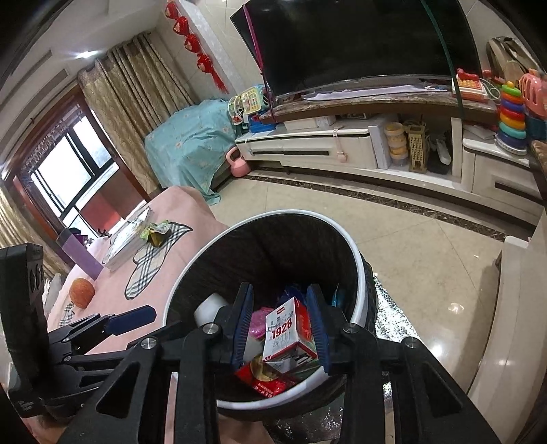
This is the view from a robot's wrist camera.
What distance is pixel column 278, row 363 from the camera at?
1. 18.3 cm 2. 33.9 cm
1
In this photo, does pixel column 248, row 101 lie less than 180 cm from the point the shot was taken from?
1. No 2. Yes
2
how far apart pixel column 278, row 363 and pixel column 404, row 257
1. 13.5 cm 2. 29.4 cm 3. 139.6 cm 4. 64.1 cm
4
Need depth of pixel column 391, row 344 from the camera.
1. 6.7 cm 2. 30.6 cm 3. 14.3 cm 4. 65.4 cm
1
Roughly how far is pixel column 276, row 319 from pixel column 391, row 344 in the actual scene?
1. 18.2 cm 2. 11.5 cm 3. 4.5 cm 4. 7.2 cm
1
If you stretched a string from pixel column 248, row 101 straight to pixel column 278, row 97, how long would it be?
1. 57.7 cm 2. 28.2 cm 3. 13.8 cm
2
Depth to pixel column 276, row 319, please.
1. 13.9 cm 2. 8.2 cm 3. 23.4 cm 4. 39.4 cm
3
